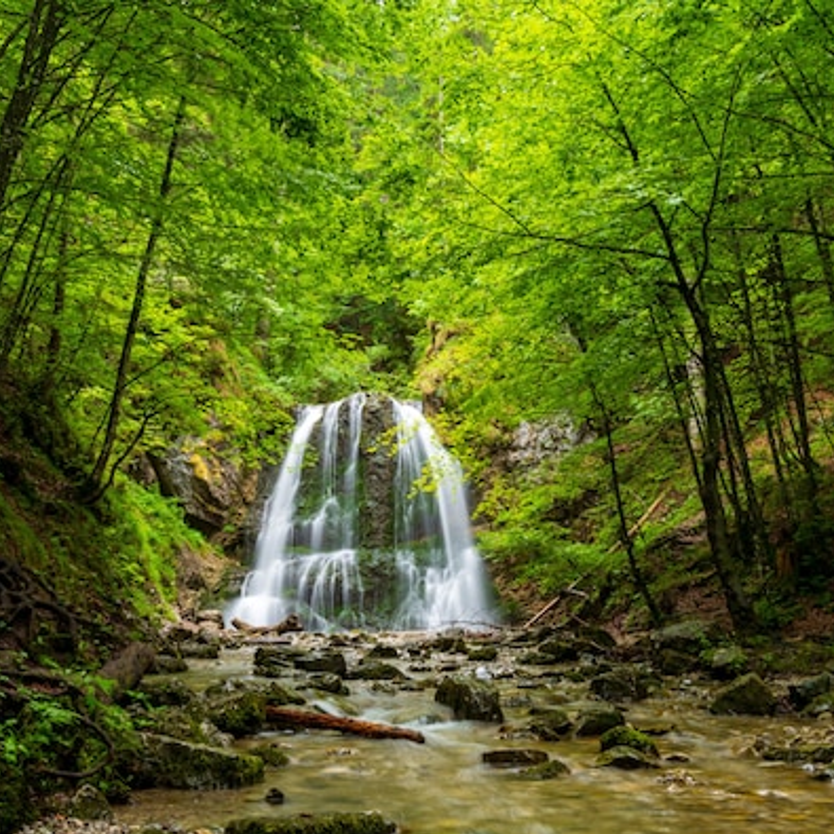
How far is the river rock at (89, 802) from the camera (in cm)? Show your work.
Opposite edges: (66, 806), (112, 806)
Physical size ≈ 25.1 cm
Size in the image = 112 - 66 = 46 px
Focal length ≈ 770 px
Depth = focal length * physical size / size in the image = 770 * 25.1 / 46 = 420.2 cm
